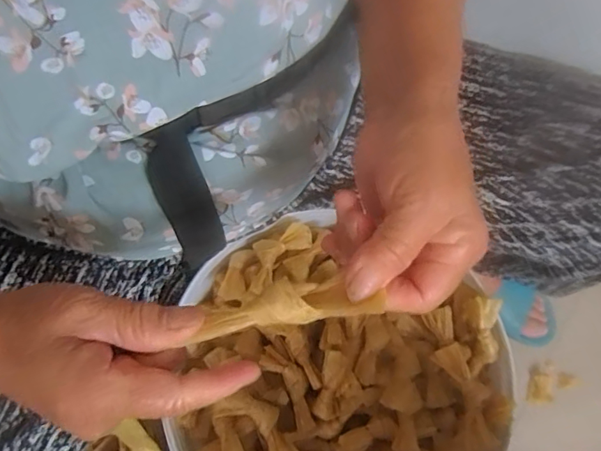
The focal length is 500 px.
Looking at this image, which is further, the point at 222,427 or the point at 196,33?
the point at 222,427

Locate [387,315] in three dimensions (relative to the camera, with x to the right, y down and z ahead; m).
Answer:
(0.075, 0.078, 0.433)

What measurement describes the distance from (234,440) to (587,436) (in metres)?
0.544

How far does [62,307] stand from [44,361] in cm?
2.5

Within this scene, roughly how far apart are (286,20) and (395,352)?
278 millimetres

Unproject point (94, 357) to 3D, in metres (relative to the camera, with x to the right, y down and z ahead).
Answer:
(-0.091, 0.058, 0.220)

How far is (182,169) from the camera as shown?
1.026ft

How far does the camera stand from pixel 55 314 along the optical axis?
226mm

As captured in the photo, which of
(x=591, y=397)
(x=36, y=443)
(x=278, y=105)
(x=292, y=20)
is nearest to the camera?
(x=292, y=20)

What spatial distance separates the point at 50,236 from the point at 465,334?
0.334m

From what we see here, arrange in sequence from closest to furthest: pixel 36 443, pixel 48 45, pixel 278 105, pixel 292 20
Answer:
pixel 48 45 < pixel 292 20 < pixel 278 105 < pixel 36 443

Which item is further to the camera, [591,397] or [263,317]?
[591,397]

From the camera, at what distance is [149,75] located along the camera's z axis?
0.820 ft

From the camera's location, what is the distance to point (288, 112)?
322mm

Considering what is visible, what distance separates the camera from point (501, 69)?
1.190ft

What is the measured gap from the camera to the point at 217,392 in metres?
0.234

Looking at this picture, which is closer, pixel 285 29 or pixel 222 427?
pixel 285 29

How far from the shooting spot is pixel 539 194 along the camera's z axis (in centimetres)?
34.7

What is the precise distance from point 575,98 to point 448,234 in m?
0.173

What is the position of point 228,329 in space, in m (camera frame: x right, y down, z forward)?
(-0.035, 0.051, 0.244)

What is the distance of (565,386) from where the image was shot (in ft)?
2.324

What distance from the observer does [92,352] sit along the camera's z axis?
0.727ft

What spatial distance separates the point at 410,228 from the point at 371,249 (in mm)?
21
